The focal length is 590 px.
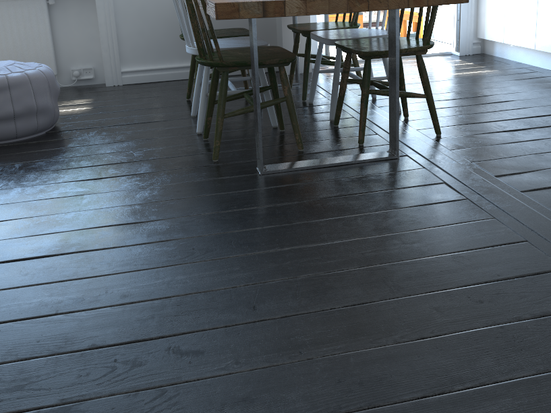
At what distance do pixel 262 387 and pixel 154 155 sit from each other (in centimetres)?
169

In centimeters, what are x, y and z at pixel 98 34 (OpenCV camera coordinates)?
(-135, -130, 438)

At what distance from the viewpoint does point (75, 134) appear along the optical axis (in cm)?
319

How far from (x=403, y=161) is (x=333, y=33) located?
110 centimetres

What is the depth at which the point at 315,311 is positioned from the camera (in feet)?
5.07

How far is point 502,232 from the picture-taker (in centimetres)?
189

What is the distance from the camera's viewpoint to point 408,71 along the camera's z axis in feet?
14.4

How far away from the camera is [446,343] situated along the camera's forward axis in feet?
4.58

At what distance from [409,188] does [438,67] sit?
2.53 metres

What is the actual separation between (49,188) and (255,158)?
0.88 meters

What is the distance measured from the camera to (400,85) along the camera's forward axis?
3.06m

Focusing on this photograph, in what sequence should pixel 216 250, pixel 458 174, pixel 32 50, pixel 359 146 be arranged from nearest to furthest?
1. pixel 216 250
2. pixel 458 174
3. pixel 359 146
4. pixel 32 50

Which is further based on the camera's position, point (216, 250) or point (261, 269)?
point (216, 250)

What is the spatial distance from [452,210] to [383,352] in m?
0.82

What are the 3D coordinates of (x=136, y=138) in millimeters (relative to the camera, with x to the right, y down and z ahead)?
(-720, -351, 3059)

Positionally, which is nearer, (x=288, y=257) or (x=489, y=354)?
(x=489, y=354)

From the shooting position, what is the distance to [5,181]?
100 inches

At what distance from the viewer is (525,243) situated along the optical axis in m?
1.81

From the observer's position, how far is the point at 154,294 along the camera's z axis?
5.41ft

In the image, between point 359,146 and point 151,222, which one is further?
point 359,146

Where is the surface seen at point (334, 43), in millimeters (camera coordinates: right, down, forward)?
(299, -816, 2908)

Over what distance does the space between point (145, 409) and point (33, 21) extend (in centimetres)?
370

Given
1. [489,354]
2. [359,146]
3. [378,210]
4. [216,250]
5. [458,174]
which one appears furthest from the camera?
[359,146]
